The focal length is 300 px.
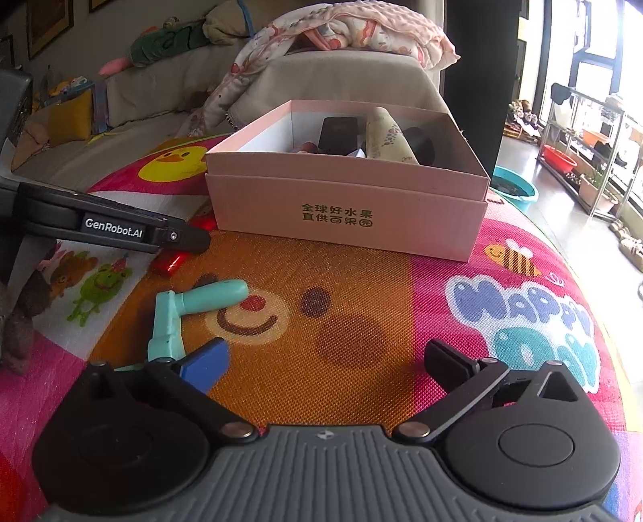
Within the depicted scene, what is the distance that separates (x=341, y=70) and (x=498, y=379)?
456 millimetres

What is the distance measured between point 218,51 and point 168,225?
1.10 m

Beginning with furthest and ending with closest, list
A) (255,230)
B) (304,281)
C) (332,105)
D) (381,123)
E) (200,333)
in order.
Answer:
(332,105) > (381,123) > (255,230) > (304,281) > (200,333)

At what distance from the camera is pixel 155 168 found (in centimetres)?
34.8

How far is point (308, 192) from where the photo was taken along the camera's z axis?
0.636ft

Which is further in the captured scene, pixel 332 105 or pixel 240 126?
pixel 240 126

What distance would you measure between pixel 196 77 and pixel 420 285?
121.7 centimetres

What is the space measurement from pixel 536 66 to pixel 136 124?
12.722 feet

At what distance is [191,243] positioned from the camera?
196 millimetres

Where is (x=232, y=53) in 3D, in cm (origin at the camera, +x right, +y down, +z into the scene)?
(-34.8, -81.5, 86.2)

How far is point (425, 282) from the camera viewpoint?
0.19 meters

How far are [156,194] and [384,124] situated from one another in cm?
25.9

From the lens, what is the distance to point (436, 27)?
389 millimetres

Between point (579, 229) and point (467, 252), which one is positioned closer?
point (467, 252)

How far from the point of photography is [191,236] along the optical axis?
0.633ft

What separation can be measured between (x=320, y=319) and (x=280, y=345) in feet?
0.09

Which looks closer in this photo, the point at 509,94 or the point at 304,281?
the point at 304,281

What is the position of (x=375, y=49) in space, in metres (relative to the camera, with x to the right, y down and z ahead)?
(0.086, -0.381, 0.408)

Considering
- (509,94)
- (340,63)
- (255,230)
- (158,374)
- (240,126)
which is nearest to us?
(158,374)

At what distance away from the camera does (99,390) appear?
0.06 meters

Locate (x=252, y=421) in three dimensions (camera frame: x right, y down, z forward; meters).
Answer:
(-0.034, 0.070, 0.125)

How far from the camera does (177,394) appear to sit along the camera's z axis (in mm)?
66

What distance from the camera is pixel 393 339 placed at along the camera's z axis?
159 millimetres
